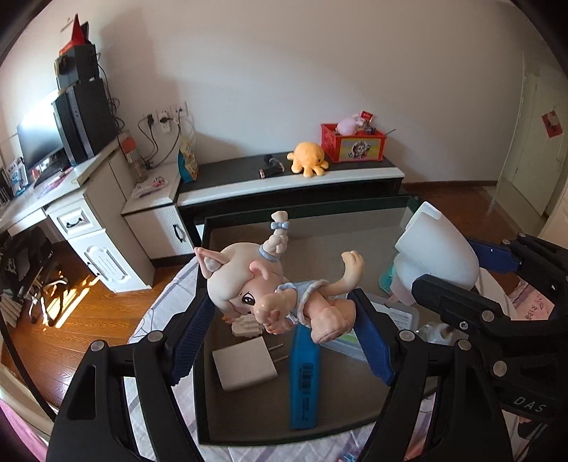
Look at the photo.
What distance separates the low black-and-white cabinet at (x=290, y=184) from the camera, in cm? About 96.4 centimetres from the camera.
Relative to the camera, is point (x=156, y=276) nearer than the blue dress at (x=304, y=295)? No
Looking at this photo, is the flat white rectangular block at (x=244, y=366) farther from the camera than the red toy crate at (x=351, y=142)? No
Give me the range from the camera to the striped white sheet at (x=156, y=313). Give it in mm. The depth is 220 millimetres.
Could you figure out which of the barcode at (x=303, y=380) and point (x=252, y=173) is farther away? Point (x=252, y=173) sits farther back.
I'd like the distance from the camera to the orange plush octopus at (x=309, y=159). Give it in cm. Maybe 98.3 centimetres.
